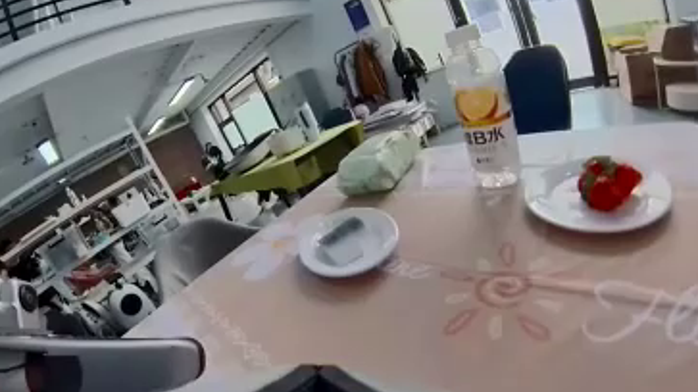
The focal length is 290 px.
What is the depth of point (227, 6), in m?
3.109
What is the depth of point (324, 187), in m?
0.640
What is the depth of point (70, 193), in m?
2.241
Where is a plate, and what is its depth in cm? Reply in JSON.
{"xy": [379, 239], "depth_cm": 34.1}
